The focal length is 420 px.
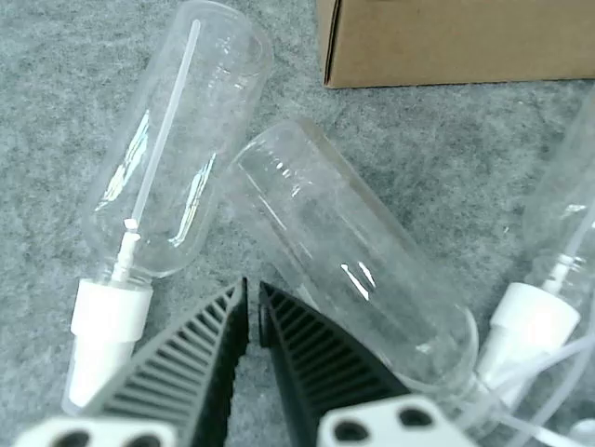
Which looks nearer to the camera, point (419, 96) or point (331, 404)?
point (331, 404)

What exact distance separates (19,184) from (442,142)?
18.6cm

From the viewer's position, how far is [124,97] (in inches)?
7.77

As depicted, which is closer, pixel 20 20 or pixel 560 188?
pixel 560 188

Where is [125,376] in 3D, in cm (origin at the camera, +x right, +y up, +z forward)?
(-3.5, -3.1, 8.6)

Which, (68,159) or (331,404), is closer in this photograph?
(331,404)

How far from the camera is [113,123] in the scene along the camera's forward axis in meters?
0.193

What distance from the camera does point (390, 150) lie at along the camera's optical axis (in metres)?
0.184

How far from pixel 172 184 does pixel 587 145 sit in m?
0.180

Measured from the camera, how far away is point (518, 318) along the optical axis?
14.2 cm

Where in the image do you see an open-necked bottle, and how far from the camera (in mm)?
(348,252), 169 mm

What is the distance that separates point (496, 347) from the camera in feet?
0.472

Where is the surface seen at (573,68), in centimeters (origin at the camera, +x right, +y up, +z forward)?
(12.2, 6.9, 18.5)

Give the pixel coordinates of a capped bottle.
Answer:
(177, 148)

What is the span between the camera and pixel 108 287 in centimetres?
14.4

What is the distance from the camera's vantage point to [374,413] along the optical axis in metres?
0.072

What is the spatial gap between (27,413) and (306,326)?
0.394 ft

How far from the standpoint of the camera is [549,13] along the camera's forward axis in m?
0.154

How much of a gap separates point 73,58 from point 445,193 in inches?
7.37
